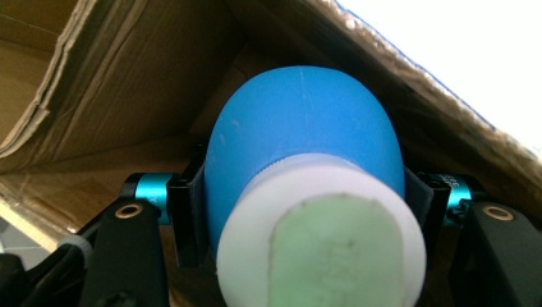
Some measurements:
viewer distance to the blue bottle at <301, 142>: 7.7 centimeters
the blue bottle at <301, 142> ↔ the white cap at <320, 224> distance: 2.7 centimeters
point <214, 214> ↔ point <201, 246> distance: 1.2 centimeters
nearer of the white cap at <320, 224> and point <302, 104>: the white cap at <320, 224>
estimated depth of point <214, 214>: 8.6 centimeters
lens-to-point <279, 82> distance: 8.9 centimeters
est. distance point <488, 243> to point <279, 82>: 6.9 centimeters
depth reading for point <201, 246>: 8.8 centimeters
